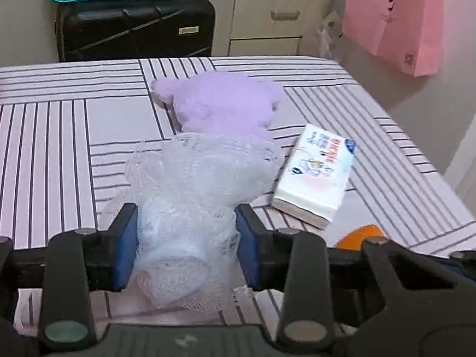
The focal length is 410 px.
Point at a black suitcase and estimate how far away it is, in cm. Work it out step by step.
Position in the image: (165, 23)
Endpoints: (55, 24), (215, 18)
Apparent size = √((215 − 55)² + (24 − 18)²) = 160 px
Actual size ≈ 35.7 cm
Depth = focal length × actual size ÷ apparent size = 410 × 35.7 ÷ 160 = 91.5 cm
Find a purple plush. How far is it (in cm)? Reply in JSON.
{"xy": [210, 103], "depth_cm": 28.7}
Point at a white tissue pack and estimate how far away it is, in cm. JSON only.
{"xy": [310, 189], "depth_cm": 24.4}
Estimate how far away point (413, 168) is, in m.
0.300
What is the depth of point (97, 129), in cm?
30.6
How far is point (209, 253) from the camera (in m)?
0.139
